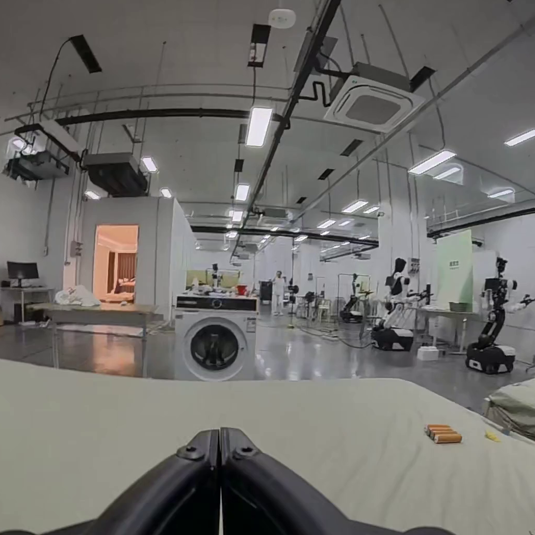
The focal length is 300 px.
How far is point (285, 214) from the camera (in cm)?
820.3
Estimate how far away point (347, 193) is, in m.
8.320
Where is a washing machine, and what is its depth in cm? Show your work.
Location: (213, 329)
Edges: (175, 337), (255, 337)
Apparent size = 255 − 175 = 80 px
Physical size ≈ 56.6 cm
Distance from the camera = focal length × physical size / apparent size = 300 × 56.6 / 80 = 212.2 cm
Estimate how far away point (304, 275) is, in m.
7.933
